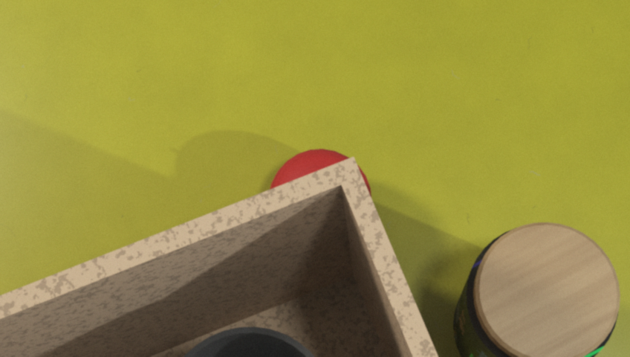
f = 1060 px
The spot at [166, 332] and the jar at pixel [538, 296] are 0.22 m apart.
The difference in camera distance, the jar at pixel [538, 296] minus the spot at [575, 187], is -0.15 m.
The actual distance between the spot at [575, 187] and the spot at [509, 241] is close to 0.16 m.
